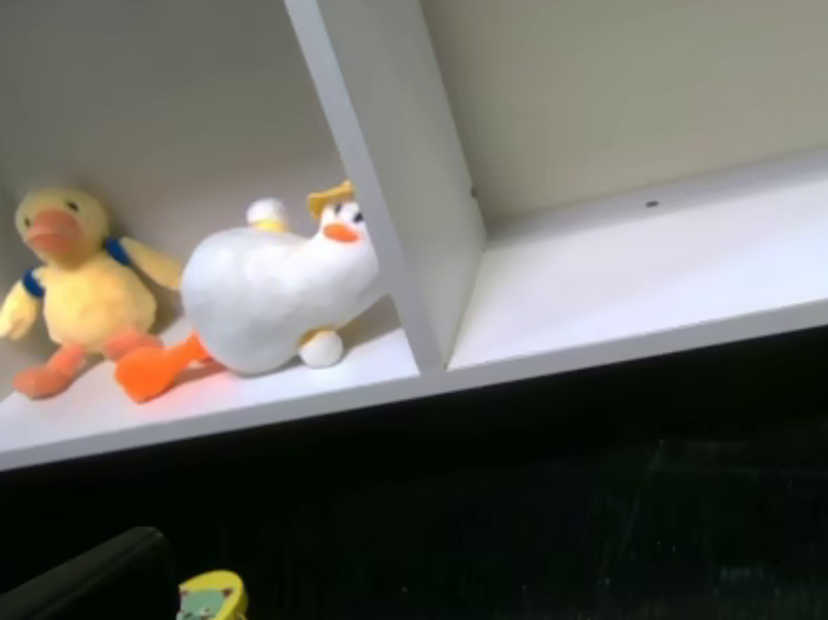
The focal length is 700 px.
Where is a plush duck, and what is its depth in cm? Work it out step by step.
Position in the image: (88, 287)
Edge pixels: (75, 377), (104, 208)
Size in the image = √((104 − 75)² + (377 − 208)²) = 171 px
Actual size ≈ 11.1 cm
Depth = focal length × actual size ÷ size in the image = 700 × 11.1 ÷ 171 = 45.4 cm
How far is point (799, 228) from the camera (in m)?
0.36
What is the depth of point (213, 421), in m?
0.35
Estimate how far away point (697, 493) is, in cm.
33.4
